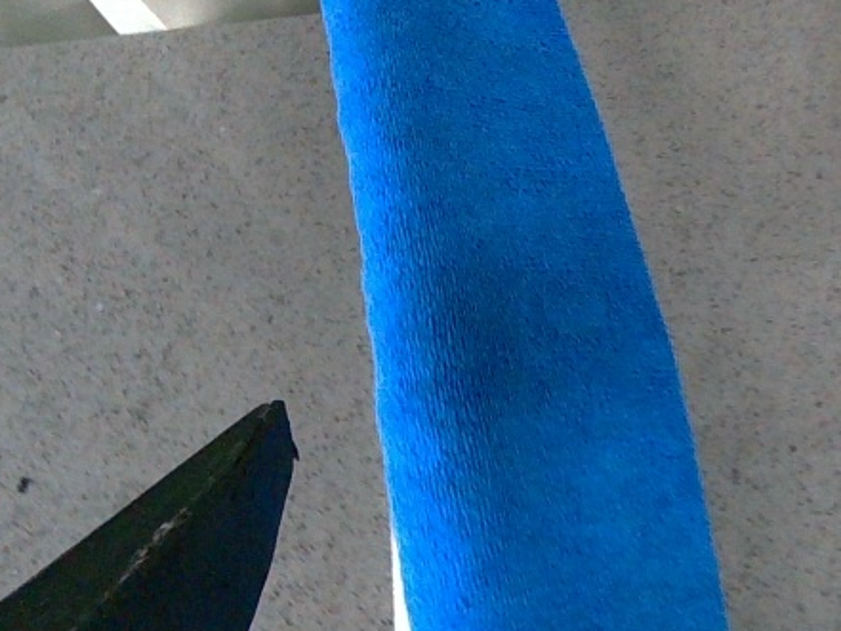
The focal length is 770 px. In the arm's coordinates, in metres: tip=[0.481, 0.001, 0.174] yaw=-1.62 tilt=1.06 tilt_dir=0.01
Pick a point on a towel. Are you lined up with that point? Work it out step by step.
Towel: pixel (561, 572)
Where the gripper would land if lowered straight down: (591, 581)
Offset right in the image ≈ -0.008 m
Offset up in the image ≈ 0.002 m
Image right, in the arm's axes = (cos(yaw), sin(yaw)) = (cos(-1.62), sin(-1.62)) = (-0.049, -0.999)
Image up, in the arm's axes = (-sin(yaw), cos(yaw)) = (0.999, -0.049)
Move = offset right * image right + offset up * image up = -0.008 * (-0.049, -0.999) + 0.002 * (0.999, -0.049) = (0.002, 0.008) m
Target = tip + move = (0.481, 0.001) + (0.002, 0.008) = (0.483, 0.009) m
Length of the move = sqrt(0.002^2 + 0.008^2) = 0.008 m
Lined up (within 0.02 m)? 0.008 < 0.02, so yes
